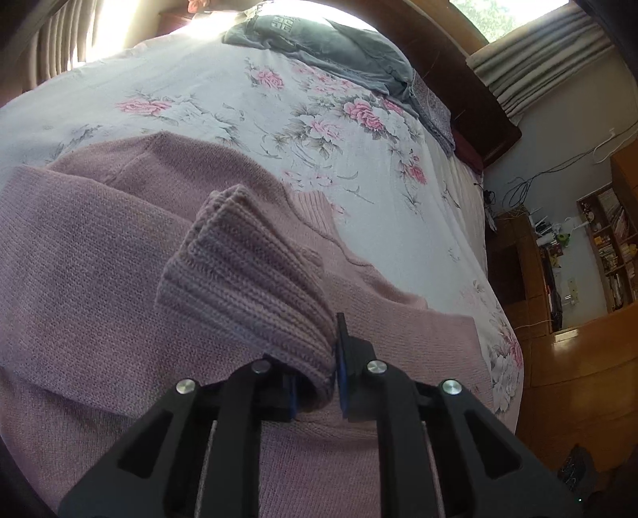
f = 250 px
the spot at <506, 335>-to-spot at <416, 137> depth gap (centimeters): 35
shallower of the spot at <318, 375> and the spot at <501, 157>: spot at <318, 375>
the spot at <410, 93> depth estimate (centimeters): 81
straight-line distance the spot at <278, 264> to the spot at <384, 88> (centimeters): 97
